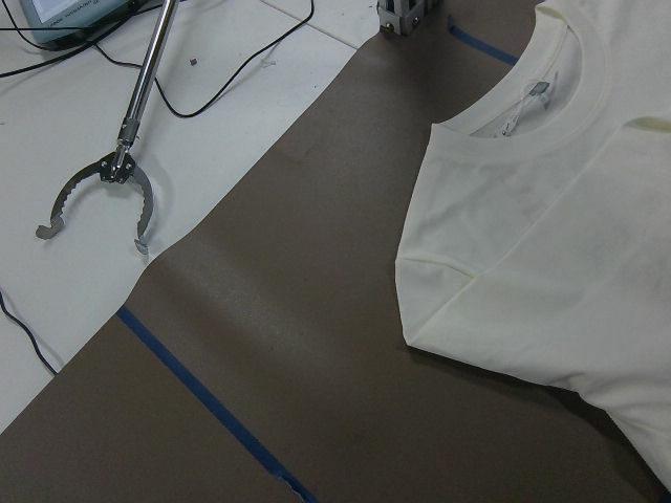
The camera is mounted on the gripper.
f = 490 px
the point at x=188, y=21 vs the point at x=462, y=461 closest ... the point at x=462, y=461
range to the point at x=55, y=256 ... 23.0 inches
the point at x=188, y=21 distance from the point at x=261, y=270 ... 19.0 inches
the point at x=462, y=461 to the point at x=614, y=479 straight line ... 3.7 inches
